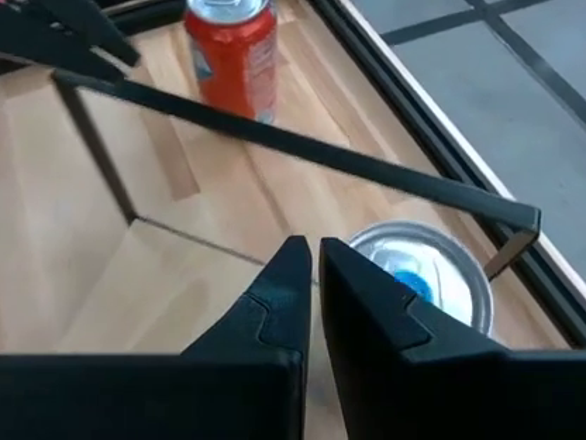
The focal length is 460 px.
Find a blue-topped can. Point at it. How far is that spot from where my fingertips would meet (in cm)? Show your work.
Where the fingertips would meet: pixel (321, 263), depth ≈ 10.9 cm
Blue-topped can: pixel (417, 254), depth ≈ 15.1 cm
Ahead = object depth - fingertip depth = 15.1 - 10.9 = 4.2 cm
Right of the fingertips ≈ 3.6 cm
Down from the fingertips ≈ 0.4 cm
Distance = sqrt(ahead^2 + right^2 + down^2) = sqrt(4.2^2 + 3.6^2 + 0.4^2) = 5.5 cm
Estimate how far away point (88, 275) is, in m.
0.334
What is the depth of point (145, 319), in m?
0.274
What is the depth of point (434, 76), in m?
1.602
